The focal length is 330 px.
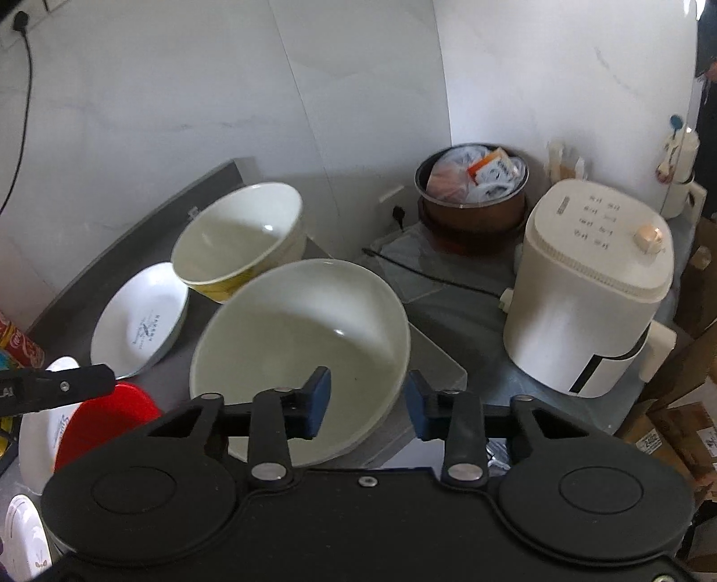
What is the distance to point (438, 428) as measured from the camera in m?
0.087

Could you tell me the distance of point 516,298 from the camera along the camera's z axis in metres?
0.411

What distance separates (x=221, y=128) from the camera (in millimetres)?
452

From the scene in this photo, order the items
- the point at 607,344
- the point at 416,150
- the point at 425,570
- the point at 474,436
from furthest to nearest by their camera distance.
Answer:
the point at 416,150
the point at 607,344
the point at 474,436
the point at 425,570

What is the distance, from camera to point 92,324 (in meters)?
0.417

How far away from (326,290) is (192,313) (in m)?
0.203

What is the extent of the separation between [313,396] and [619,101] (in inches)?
24.54

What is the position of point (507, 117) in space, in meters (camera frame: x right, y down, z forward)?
(0.298, -0.380, 0.591)

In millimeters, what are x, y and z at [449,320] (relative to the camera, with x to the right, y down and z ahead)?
(136, 42, 539)

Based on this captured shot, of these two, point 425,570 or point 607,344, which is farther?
point 607,344

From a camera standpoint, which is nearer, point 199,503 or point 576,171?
point 199,503

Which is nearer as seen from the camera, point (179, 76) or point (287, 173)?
point (179, 76)

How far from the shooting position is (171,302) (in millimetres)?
358

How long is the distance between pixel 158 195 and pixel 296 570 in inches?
22.15

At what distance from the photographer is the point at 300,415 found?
0.292 feet

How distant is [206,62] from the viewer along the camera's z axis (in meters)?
0.368

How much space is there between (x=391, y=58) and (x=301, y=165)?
0.293 meters

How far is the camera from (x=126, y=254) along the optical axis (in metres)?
0.442

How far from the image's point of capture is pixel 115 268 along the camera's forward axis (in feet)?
1.440

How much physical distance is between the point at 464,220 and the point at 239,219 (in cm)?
37.6

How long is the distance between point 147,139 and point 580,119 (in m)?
0.732

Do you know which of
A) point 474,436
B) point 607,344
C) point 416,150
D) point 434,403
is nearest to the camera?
point 474,436

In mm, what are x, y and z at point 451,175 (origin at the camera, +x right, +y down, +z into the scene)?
(160, -227, 591)
